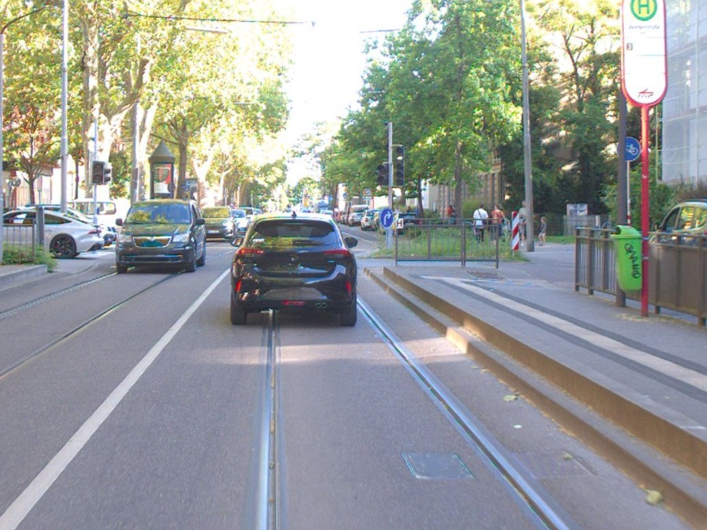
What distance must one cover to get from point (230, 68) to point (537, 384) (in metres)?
36.3

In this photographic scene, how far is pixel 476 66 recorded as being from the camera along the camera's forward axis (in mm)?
48444

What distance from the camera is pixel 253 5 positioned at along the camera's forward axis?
4852cm

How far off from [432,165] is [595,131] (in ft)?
30.0

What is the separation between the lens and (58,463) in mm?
6533

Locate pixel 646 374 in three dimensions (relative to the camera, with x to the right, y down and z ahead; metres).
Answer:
(2.11, 0.75, 8.05)

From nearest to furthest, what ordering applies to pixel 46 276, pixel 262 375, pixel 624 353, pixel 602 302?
pixel 624 353 → pixel 262 375 → pixel 602 302 → pixel 46 276

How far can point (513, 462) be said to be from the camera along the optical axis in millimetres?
6911

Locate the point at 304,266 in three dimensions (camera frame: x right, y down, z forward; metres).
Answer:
(-0.62, 0.02, 13.94)

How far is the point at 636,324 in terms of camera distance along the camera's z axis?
465 inches

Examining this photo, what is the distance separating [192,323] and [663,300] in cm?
600

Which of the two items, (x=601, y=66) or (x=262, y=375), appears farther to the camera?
(x=601, y=66)

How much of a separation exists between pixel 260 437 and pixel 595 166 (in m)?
57.0

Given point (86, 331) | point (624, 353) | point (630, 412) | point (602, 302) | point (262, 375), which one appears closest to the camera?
point (630, 412)

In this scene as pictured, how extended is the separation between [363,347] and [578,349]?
3.35 m

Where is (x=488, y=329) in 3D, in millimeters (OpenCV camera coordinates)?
(1459, 660, 12011)

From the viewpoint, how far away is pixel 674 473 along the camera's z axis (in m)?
5.98

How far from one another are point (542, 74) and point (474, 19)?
13.6m

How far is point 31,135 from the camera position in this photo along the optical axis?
242 feet

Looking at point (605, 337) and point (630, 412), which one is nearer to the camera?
point (630, 412)

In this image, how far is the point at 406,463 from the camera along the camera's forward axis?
265 inches

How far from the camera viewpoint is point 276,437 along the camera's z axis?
7460mm

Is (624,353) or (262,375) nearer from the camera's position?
(624,353)
